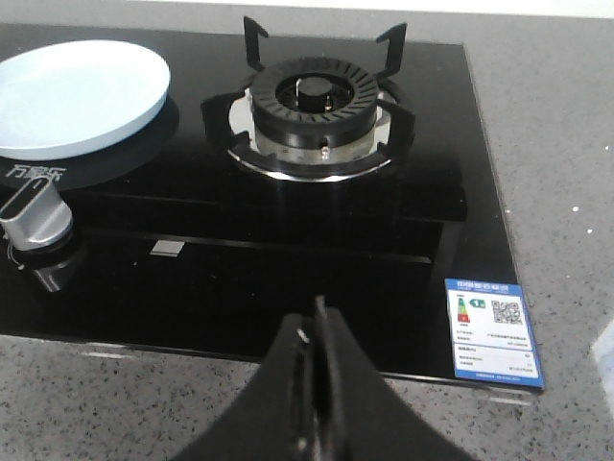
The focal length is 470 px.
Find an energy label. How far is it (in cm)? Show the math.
Pixel: (491, 331)
Edge pixels: (451, 338), (531, 329)
Apparent span = √((531 − 451)² + (338 − 329)²) = 81 px
Real span ≈ 4.7 cm
Distance = focal length × real span / apparent span = 470 × 4.7 / 81 = 27.3 cm
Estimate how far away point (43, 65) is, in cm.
47.5
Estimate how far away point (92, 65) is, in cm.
48.1
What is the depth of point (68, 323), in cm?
28.0
